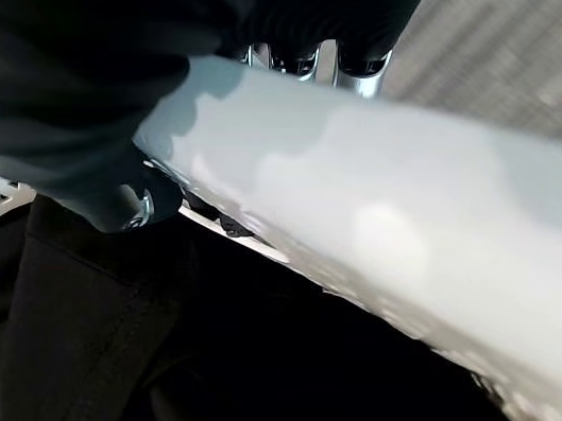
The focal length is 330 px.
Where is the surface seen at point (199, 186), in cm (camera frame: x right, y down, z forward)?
(-2.0, -0.6, 8.0)

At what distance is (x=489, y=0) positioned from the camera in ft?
2.285

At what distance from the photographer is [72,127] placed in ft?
0.194

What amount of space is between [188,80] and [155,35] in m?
0.021

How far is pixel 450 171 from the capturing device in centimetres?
5.4

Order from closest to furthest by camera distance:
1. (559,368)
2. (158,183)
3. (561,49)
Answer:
(559,368) → (158,183) → (561,49)

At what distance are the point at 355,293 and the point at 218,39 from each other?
57 mm

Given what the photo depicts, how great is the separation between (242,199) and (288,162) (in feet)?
0.045

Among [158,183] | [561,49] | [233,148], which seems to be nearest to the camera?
[233,148]

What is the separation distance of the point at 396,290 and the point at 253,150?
38mm

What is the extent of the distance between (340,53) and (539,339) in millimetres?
73

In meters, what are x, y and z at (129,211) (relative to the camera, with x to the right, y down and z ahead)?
(-0.042, 0.000, 0.090)

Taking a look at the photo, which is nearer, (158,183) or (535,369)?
(535,369)

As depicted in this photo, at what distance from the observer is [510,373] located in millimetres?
59

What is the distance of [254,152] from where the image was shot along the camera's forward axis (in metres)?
0.068

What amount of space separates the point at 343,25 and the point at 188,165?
0.043 m

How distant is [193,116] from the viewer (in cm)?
7.3

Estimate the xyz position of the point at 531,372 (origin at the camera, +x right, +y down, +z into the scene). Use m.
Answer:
(0.038, 0.025, 0.053)

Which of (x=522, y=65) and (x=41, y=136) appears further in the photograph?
(x=522, y=65)

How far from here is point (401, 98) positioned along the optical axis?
0.757m

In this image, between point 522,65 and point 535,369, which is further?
point 522,65

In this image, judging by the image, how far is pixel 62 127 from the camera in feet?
0.191

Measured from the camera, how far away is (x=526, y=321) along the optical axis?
5.1 cm
